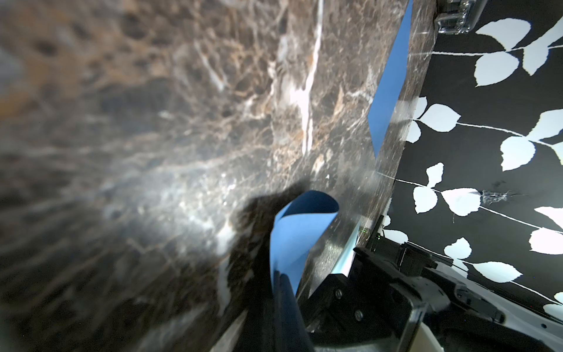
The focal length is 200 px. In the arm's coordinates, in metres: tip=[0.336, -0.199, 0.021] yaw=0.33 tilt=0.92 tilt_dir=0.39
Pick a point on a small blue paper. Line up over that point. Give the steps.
Small blue paper: pixel (290, 238)
Spot straight below the gripper: (267, 275)
Offset right in the image ≈ 0.011 m
Offset up in the image ≈ 0.017 m
Image right, in the arm's axes = (cos(yaw), sin(yaw)) = (cos(0.33), sin(0.33)) = (0.946, 0.324)
Image up, in the arm's axes = (-sin(yaw), cos(yaw)) = (-0.324, 0.946)
Move = offset right * image right + offset up * image up = 0.011 * (0.946, 0.324) + 0.017 * (-0.324, 0.946) = (0.005, 0.020) m
New position = tip + move = (0.336, -0.199) + (0.005, 0.020) = (0.341, -0.179) m
Length of the move = sqrt(0.005^2 + 0.020^2) = 0.021 m
Already lined up (within 0.02 m)? 0.021 >= 0.02, so no
